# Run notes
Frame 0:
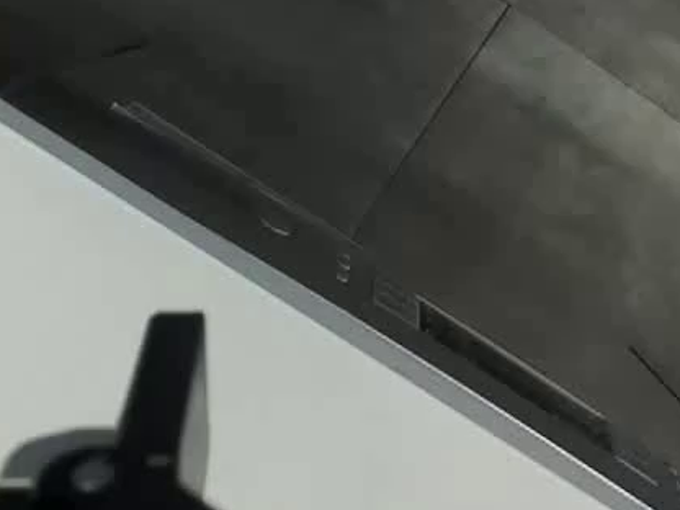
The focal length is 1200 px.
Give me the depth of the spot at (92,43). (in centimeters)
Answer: 134.0 cm
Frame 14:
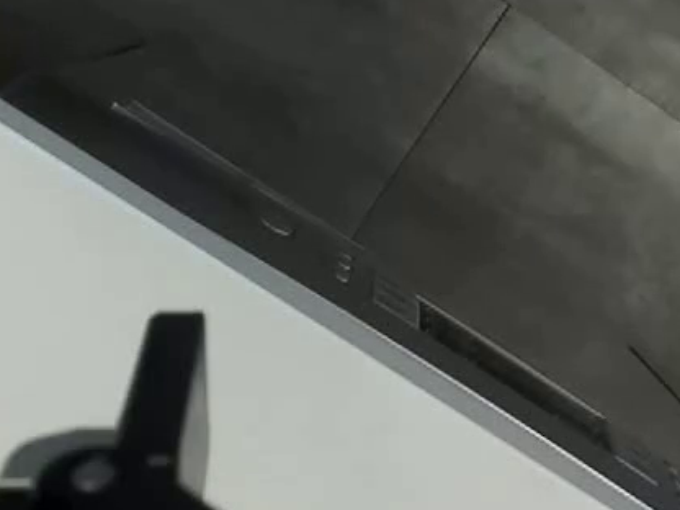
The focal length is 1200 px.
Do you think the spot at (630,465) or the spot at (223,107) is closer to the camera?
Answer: the spot at (630,465)
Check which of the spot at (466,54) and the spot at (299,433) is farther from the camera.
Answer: the spot at (466,54)
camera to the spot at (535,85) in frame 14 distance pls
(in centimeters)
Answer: 137.3 cm
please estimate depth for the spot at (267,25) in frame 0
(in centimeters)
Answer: 134.4 cm
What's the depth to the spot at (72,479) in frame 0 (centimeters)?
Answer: 11.5 cm
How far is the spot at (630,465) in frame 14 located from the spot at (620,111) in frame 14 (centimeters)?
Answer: 82.1 cm
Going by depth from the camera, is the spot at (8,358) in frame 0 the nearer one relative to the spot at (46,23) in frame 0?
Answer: yep
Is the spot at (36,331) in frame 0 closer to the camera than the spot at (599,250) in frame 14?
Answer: yep
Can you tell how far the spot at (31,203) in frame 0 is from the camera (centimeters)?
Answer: 50.7 cm
